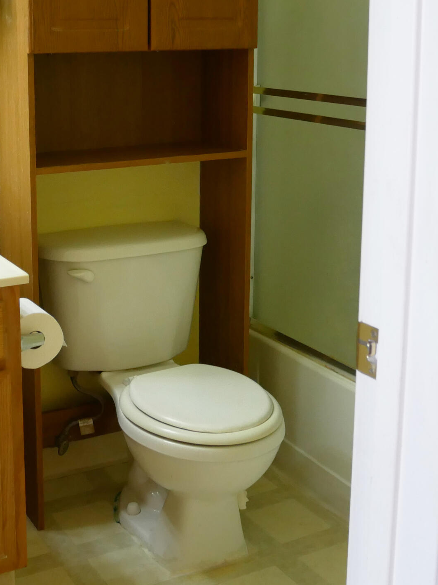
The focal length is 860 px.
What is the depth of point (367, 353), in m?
0.956
